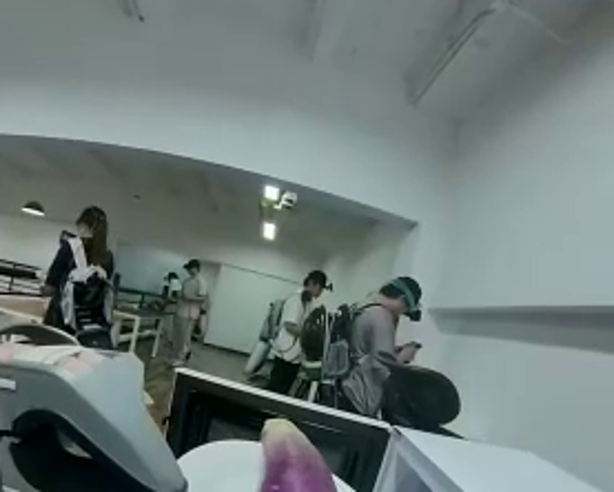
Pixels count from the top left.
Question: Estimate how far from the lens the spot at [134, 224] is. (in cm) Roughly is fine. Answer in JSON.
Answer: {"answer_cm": 453}

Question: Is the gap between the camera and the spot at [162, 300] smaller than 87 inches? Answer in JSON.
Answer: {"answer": false}

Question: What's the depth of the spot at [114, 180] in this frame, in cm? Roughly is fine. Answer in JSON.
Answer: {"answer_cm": 452}

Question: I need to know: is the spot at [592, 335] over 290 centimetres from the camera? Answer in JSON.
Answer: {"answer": false}

